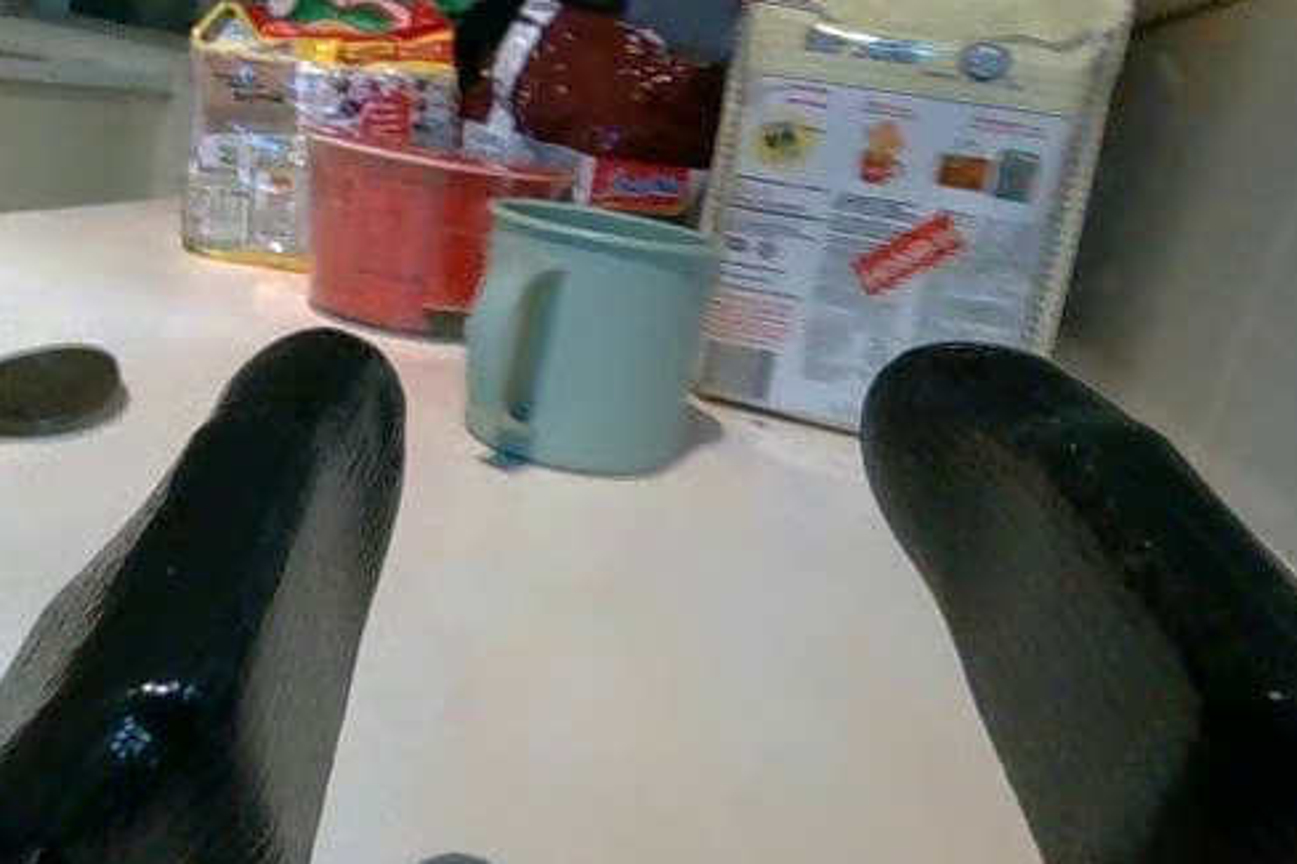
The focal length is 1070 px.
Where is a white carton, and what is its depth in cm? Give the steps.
Pixel: (904, 184)
Edges: (723, 120), (1091, 177)
Size in the image = sqrt((1091 - 723)^2 + (177 - 120)^2) = 372 px
True size ≈ 15.0 cm
Distance from the camera = focal length * true size / size in the image = 1070 * 15.0 / 372 = 43.1 cm
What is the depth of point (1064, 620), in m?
0.071
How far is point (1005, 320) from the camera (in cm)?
43.5
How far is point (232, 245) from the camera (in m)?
0.594
